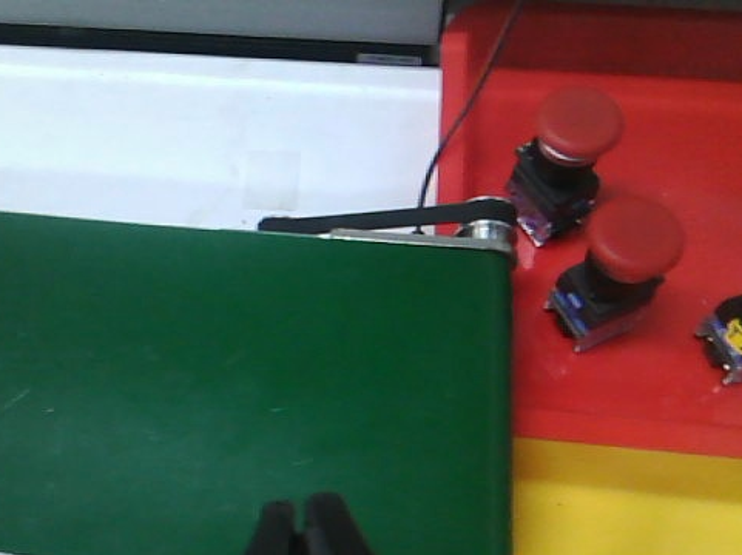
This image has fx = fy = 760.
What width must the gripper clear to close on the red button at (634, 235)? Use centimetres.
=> 3.6 cm
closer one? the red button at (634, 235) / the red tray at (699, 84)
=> The red button
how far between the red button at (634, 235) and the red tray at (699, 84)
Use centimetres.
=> 18.6 cm
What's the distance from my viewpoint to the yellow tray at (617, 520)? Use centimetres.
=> 33.9 cm
